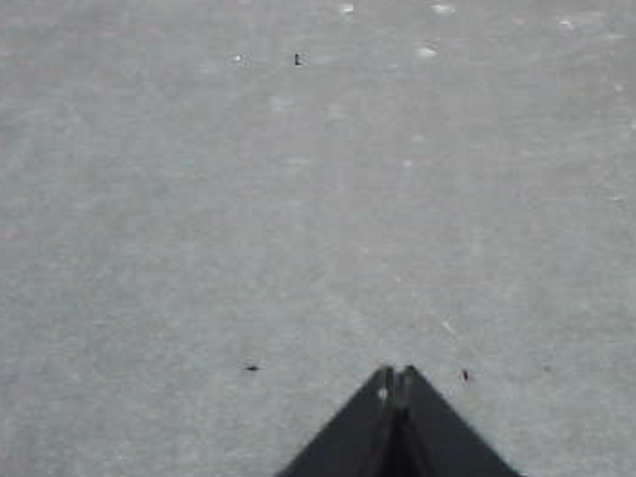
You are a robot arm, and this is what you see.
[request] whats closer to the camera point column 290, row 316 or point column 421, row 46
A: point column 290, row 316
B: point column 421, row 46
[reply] A
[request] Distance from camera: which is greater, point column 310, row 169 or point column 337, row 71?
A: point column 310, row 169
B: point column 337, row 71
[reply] B
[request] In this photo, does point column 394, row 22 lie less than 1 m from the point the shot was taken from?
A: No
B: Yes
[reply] B
